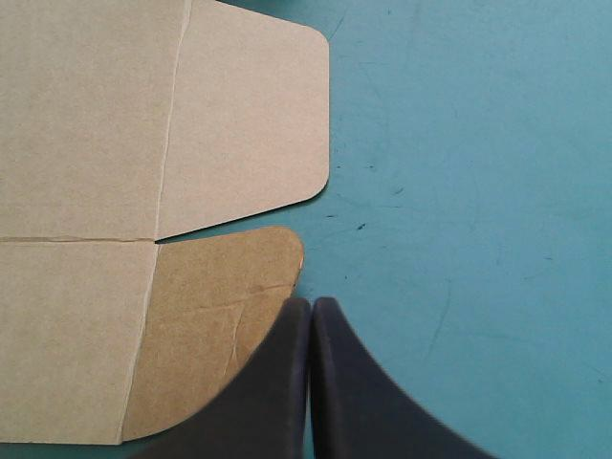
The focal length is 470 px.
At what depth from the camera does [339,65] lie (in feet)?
1.053

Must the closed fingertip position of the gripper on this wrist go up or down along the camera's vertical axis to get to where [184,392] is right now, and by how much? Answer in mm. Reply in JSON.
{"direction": "down", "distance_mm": 54}

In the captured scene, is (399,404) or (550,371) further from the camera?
(550,371)

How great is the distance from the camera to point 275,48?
327 millimetres

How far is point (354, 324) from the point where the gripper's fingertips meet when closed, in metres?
0.122

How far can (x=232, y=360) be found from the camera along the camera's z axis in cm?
22.6

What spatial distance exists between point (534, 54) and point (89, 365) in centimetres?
33.1

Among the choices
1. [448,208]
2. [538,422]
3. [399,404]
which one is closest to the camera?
[399,404]

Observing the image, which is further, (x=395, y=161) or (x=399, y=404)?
(x=395, y=161)

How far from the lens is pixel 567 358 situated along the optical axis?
231 millimetres

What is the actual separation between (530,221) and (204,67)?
0.224 meters

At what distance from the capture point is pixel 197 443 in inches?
2.42

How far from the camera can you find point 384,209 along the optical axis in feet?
0.882

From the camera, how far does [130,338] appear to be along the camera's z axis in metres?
0.234

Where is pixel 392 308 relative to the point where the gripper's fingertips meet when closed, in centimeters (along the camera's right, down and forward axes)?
(4.4, 2.0, 12.0)

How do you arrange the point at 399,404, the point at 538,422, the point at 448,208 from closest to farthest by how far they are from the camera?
the point at 399,404 → the point at 538,422 → the point at 448,208

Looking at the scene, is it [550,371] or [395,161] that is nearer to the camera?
[550,371]

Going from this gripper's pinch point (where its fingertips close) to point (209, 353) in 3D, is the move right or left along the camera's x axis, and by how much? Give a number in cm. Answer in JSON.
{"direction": "left", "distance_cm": 4.7}

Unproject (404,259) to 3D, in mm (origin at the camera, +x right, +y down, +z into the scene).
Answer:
(54, 28, 255)

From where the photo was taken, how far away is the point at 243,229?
265 millimetres

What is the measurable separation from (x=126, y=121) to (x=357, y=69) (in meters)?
0.153

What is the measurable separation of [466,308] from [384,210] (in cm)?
6.7

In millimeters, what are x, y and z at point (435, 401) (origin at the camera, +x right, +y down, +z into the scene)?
(61, 90, 222)

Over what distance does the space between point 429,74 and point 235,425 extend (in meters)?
0.293

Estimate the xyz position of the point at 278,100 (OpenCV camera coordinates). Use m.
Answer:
(-0.017, -0.069, 0.305)

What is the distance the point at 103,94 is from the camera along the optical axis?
0.305m

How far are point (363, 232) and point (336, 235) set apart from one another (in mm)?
16
